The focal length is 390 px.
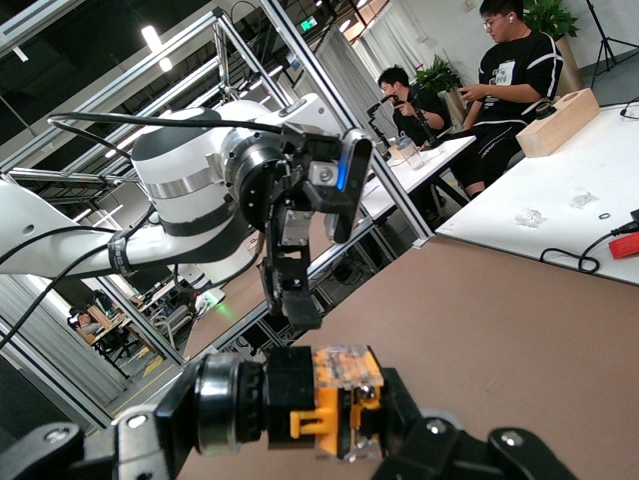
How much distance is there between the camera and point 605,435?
49.0 centimetres

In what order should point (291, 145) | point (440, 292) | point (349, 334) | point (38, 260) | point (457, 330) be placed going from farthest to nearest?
point (349, 334) → point (440, 292) → point (457, 330) → point (38, 260) → point (291, 145)

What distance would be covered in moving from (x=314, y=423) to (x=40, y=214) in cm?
44.8

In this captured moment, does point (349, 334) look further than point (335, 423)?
Yes

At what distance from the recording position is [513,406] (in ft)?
1.979

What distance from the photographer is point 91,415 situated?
1183mm

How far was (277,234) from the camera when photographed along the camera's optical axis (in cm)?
32.0

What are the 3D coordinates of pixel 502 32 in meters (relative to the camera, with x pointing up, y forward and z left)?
(1.322, 2.422, -1.144)

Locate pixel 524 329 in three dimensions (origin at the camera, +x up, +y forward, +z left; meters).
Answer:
(-0.165, 0.722, -0.381)

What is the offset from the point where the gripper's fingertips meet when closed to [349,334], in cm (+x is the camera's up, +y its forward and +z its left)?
(-20.9, 95.5, -9.2)

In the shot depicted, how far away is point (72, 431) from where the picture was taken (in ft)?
0.347

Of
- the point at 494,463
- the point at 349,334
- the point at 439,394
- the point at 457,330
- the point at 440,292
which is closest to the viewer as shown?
the point at 494,463

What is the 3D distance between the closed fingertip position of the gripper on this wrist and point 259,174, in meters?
0.187

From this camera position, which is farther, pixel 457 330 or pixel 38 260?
pixel 457 330

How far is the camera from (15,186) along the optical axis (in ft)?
1.407

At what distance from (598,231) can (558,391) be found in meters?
0.423

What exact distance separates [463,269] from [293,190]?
0.852 metres

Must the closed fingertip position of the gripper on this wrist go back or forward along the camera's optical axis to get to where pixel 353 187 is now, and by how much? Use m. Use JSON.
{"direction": "forward", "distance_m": 0.103}

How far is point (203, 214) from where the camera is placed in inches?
16.36

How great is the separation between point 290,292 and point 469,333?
0.605 metres

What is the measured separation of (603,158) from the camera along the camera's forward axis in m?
1.057

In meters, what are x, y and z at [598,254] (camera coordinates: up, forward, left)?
(-0.026, 0.765, -0.553)

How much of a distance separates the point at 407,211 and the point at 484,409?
78.1 cm

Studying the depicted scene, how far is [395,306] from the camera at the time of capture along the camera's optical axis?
3.584ft

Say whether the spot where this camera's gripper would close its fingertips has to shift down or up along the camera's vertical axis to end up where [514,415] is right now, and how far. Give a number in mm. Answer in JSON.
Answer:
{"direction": "down", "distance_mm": 207}

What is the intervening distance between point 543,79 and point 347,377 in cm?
269.4

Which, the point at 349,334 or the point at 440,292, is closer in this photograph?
the point at 440,292
